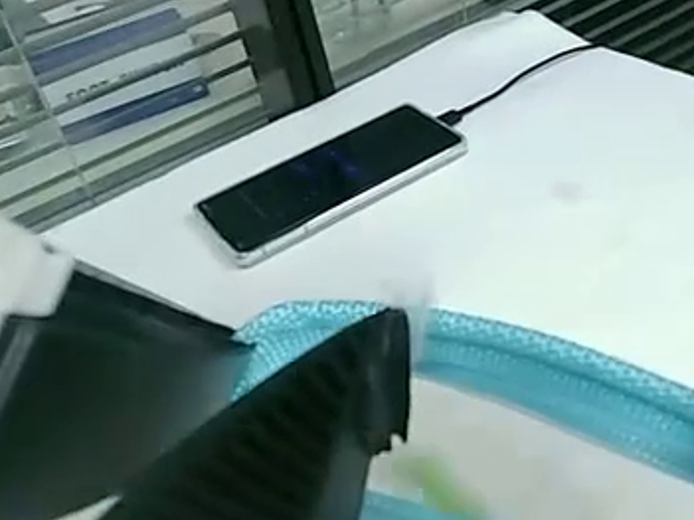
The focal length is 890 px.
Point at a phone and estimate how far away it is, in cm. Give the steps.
Position in the image: (335, 180)
Edge pixels: (217, 237), (445, 123)
Size in the image = √((445 − 217)² + (237 − 123)²) = 255 px
Physical size ≈ 17.3 cm
Distance from the camera = focal length × physical size ÷ size in the image = 890 × 17.3 ÷ 255 = 60.4 cm
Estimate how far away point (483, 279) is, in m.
0.490
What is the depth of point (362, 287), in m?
0.501
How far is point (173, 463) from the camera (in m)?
0.097
